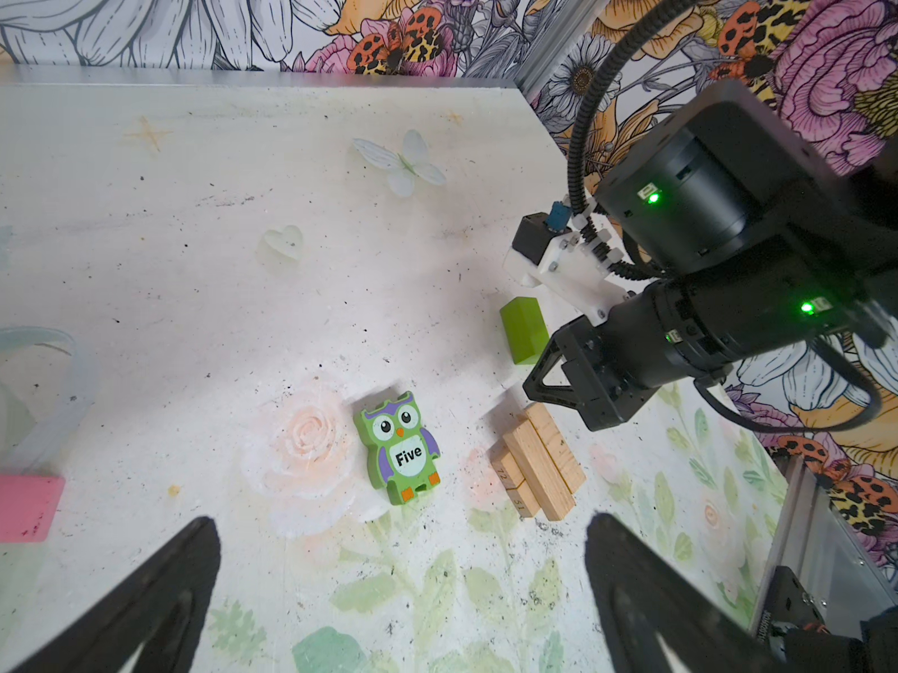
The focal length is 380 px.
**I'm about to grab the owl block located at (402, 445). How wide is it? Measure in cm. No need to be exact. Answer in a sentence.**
The owl block located at (402, 445) is roughly 5 centimeters across.

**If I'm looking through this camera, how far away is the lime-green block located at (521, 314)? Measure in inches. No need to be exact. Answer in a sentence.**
Along the camera's viewing axis, the lime-green block located at (521, 314) is 15 inches out.

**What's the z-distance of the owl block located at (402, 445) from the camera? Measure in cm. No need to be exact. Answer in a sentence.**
The owl block located at (402, 445) sits 29 centimeters from the camera.

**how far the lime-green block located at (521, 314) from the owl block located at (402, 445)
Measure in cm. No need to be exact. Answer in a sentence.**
Measured point to point, the lime-green block located at (521, 314) and the owl block located at (402, 445) are 19 centimeters apart.

